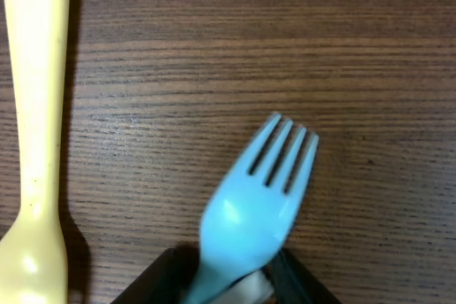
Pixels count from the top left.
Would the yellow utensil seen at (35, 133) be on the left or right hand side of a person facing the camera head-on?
right

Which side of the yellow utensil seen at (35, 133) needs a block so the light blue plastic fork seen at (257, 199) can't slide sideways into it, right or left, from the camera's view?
right

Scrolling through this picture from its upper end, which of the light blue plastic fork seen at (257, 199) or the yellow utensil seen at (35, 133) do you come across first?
the yellow utensil

